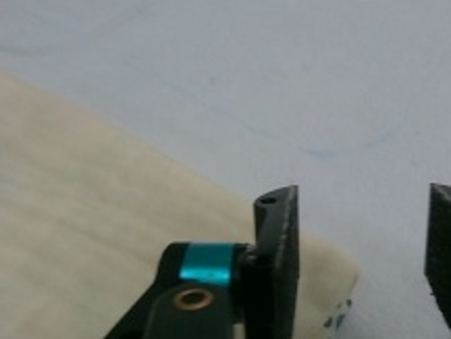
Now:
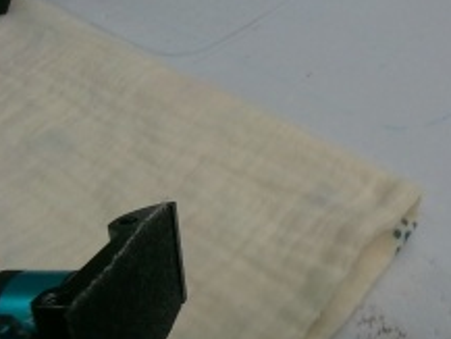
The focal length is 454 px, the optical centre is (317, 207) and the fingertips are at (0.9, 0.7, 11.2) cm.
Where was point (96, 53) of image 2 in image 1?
out of view
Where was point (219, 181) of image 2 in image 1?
[82, 259]
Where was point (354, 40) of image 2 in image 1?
[271, 34]
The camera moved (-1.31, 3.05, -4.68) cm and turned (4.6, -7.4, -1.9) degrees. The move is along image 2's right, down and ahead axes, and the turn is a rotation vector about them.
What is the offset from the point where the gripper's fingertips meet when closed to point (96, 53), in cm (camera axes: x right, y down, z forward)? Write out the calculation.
Same point in image 1: out of view, so can't triangulate
Estimated depth ≈ 24.9 cm
Right of the camera = (x - centre x) * depth / focal length = (96 - 317) * 24.9 / 454 = -12.1 cm
Down from the camera = (y - centre y) * depth / focal length = (53 - 207) * 24.9 / 454 = -8.4 cm
From the fingertips = (right, down, depth) - fingertips = (-12.1, -8.4, 24.9) - (0.9, 0.7, 11.2) = (-13.0, -9.1, 13.7) cm
Would the fingertips close on that exact spot? no
